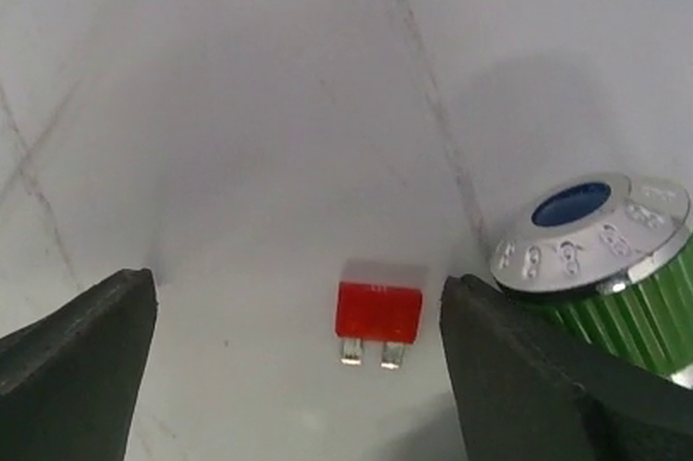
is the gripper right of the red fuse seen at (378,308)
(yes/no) No.
